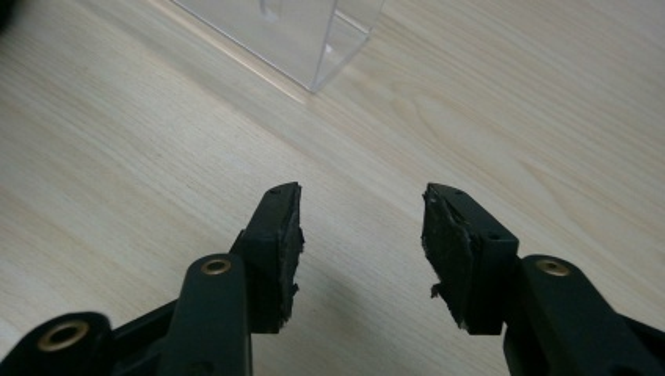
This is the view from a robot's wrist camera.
**From where this photo was taken, how far away is the surface at [546, 242]?**
About 168mm

**So which is further, the surface at [96, 43] or the surface at [447, 235]?**
The surface at [96, 43]

**Is the surface at [199, 251] further back in the scene than the surface at [215, 55]? (yes/no)**
No

**how far away is the surface at [375, 216] from the camera in this shot**
About 151mm

